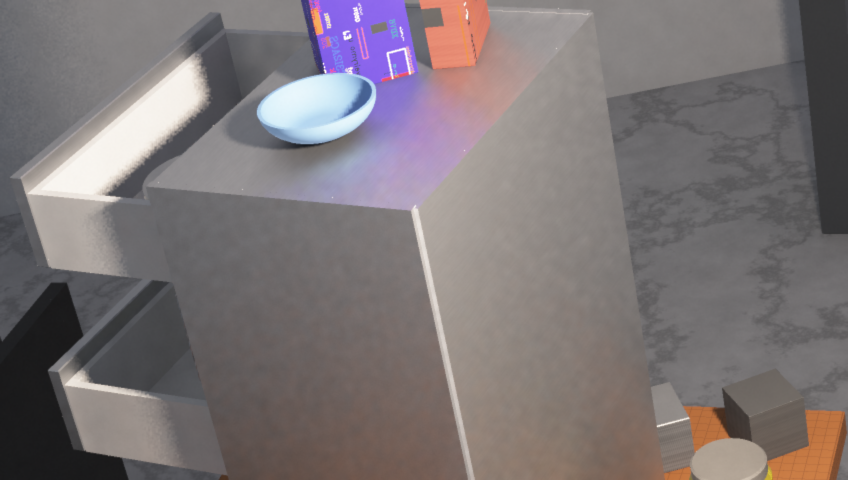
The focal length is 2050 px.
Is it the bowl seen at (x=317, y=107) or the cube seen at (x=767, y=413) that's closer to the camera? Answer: bowl
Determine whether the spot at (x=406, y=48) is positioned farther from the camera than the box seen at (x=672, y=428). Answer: no
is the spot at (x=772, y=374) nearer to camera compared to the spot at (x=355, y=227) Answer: no
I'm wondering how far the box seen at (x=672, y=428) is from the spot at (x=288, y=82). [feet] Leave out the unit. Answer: 1.7
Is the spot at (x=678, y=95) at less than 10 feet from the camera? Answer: no
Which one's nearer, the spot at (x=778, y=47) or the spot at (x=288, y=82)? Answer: spot at (x=288, y=82)
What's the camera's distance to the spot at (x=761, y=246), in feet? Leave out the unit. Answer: 12.3
